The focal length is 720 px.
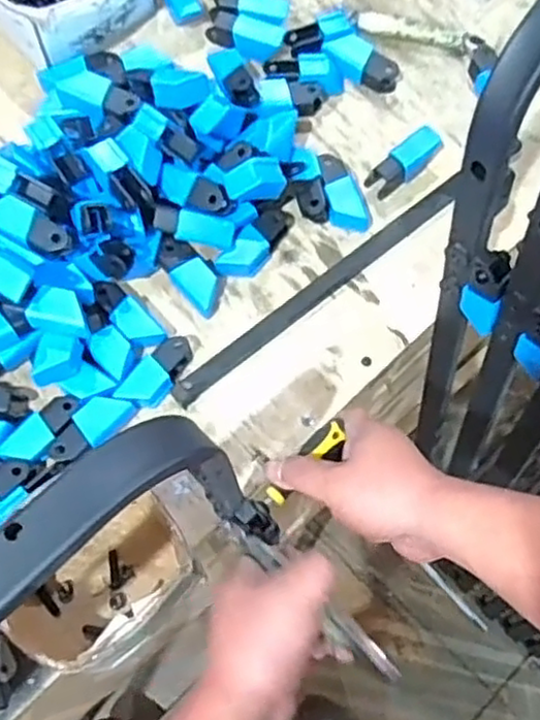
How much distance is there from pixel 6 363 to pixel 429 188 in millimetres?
462

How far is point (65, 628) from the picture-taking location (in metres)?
0.605

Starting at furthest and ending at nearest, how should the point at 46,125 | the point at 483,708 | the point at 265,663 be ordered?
the point at 483,708
the point at 46,125
the point at 265,663

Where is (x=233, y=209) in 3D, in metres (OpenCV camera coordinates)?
(-0.035, -0.144, 0.723)

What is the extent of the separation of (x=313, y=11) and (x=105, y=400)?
0.522 meters

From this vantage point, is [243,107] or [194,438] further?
[243,107]

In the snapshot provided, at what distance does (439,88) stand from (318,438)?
0.492 metres

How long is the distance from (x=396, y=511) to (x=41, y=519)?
223 mm

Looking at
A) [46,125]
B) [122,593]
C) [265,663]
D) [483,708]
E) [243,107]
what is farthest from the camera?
[483,708]

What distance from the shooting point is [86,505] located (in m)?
0.346

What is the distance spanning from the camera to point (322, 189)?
74.4cm

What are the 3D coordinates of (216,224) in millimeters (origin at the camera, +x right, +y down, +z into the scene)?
(-50, -125, 695)

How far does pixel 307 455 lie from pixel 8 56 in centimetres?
61.6

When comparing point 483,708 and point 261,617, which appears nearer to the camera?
point 261,617

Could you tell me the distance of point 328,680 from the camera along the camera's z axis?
1244 millimetres

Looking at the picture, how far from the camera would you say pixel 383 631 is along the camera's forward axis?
1282 millimetres

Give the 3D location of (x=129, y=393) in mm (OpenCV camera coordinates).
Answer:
(-130, 33, 667)

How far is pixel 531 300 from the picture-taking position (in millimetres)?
575

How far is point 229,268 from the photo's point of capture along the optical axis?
72.4cm

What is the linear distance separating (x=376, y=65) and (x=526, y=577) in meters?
0.607

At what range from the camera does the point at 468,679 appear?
4.096 ft

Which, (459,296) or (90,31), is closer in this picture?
(459,296)

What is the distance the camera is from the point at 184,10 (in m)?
0.846
